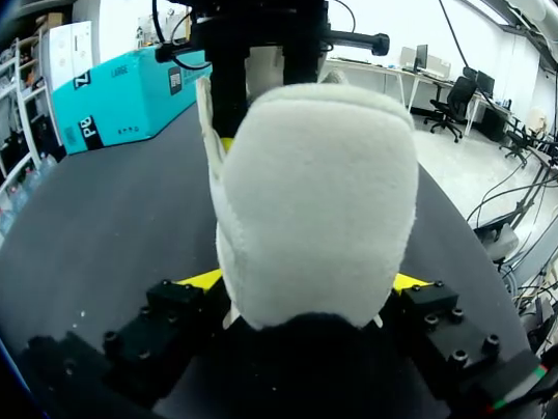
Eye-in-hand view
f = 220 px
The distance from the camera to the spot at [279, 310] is 0.2 ft.
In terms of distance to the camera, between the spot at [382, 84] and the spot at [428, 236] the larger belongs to the spot at [382, 84].
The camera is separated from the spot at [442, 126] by 7.6 ft.
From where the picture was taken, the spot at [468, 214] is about 3.8 ft away.
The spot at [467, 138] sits 7.5 ft from the camera.
